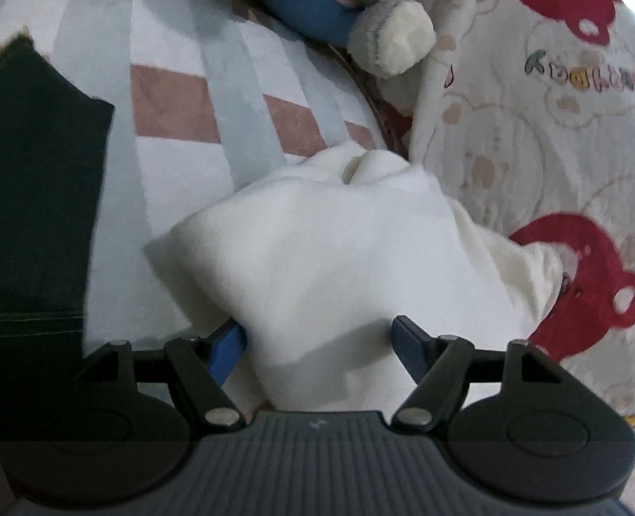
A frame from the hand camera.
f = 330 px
Find which of the pastel checked bedspread at column 172, row 119 and the bear-print quilt at column 532, row 119 lies farther from the camera. Reply in plain English.
The farther one is the bear-print quilt.
Tell me the distance from the viewpoint to the spot at column 393, row 34. (in cm) Reply in plain English.
Close to 31.2 centimetres.
Given the spot at column 43, row 243 and the spot at column 77, row 66, return the one farther from the camera. Reply in plain English.
That would be the spot at column 77, row 66.
